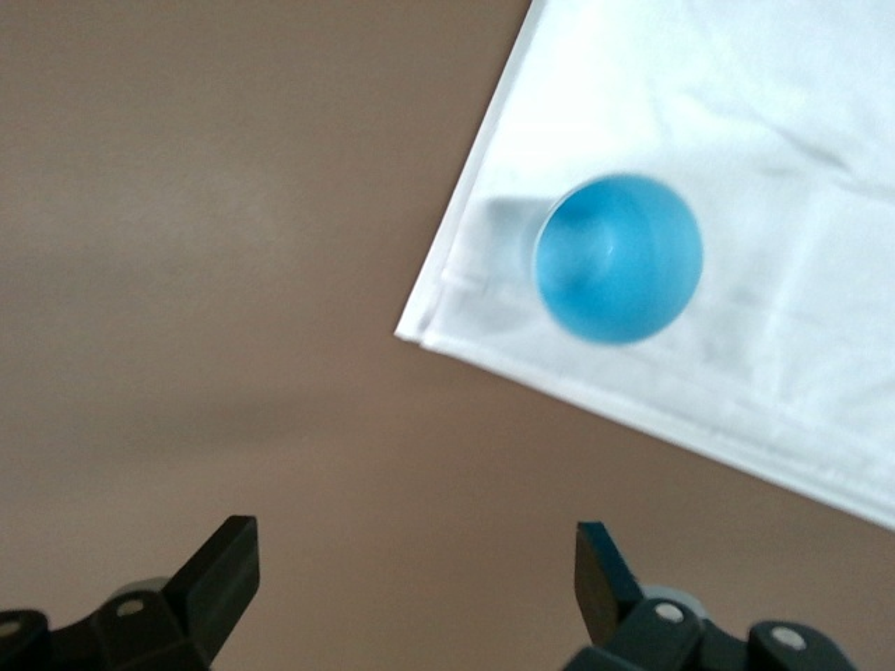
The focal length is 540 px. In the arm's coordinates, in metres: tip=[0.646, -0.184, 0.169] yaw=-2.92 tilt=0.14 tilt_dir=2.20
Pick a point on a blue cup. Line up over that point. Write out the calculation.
Blue cup: at (620, 245)
Where the gripper would land: (419, 383)
Offset right in the image ≈ 0.117 m
Offset up in the image ≈ 0.082 m
Image right, in the arm's axes = (cos(yaw), sin(yaw)) = (cos(-2.92), sin(-2.92)) = (-0.976, -0.220)
Image up, in the arm's axes = (-sin(yaw), cos(yaw)) = (0.220, -0.976)
Move = offset right * image right + offset up * image up = 0.117 * (-0.976, -0.220) + 0.082 * (0.220, -0.976) = (-0.096, -0.106) m
Goal = tip + move = (0.646, -0.184) + (-0.096, -0.106) = (0.550, -0.290) m
Length of the move = sqrt((-0.096)^2 + (-0.106)^2) = 0.143 m
Lined up already (within 0.02 m)? 0.143 >= 0.02, so no
